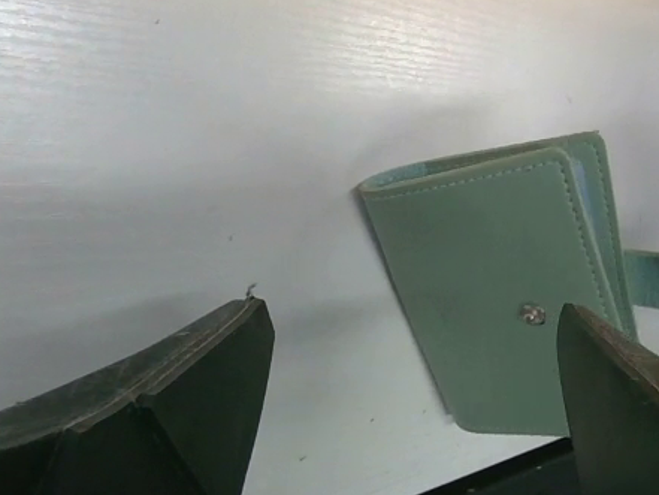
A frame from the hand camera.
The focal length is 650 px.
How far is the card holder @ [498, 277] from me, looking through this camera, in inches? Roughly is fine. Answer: 8 inches
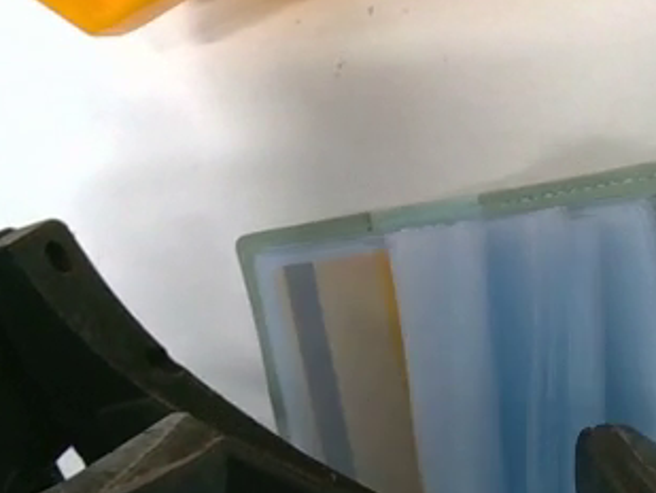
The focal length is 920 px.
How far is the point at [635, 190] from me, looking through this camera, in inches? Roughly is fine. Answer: 7 inches
